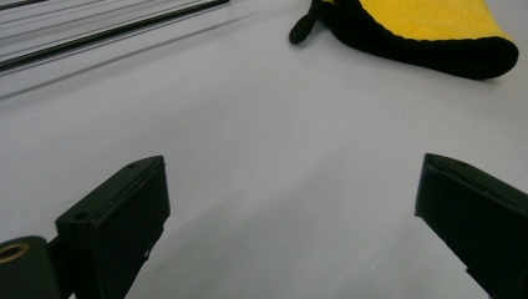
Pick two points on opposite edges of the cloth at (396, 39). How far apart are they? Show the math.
Physical size ~ 15.5 cm
Endpoints: (289, 39), (511, 39)
Apparent size = 511 - 289 = 222 px
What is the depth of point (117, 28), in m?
0.198
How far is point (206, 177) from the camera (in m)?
0.139
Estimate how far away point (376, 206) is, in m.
0.139
